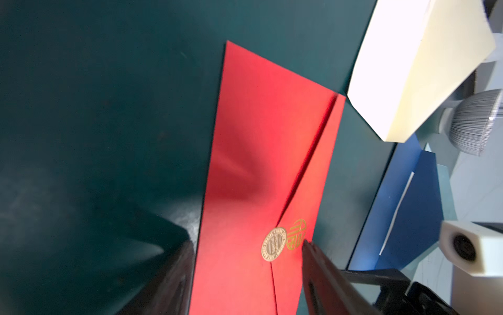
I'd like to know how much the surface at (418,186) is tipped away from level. approximately 89 deg
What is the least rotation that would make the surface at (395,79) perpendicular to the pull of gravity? approximately 0 deg
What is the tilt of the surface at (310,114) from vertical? approximately 89 deg
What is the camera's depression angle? approximately 53 deg
